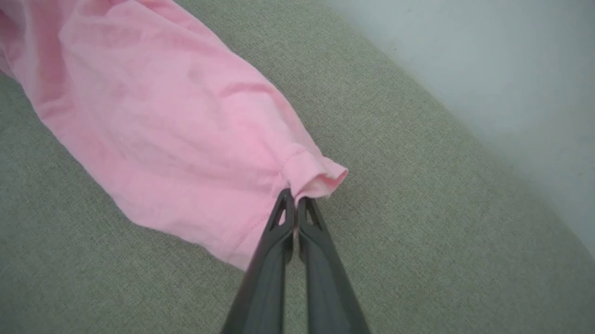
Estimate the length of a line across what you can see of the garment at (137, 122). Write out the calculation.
Actual span ≈ 13.4 cm
Opposite edges: (85, 169), (224, 45)
Span in pixels = √((224 - 85)² + (169 - 45)²) = 186 px
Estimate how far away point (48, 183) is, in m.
0.19
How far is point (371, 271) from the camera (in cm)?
19.8
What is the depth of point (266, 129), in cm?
12.8
